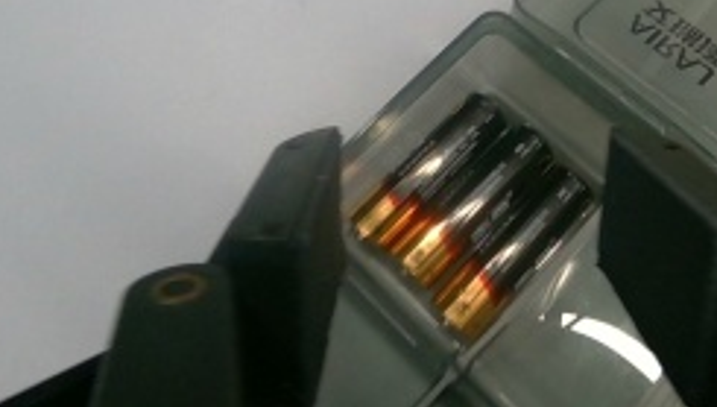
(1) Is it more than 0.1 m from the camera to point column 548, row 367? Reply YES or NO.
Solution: YES
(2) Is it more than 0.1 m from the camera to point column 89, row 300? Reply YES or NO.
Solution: YES
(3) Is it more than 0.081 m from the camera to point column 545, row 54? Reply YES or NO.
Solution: YES
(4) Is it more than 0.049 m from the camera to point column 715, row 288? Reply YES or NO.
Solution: YES
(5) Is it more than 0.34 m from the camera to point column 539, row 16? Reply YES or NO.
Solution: NO
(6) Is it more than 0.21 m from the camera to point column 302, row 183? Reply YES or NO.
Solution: NO
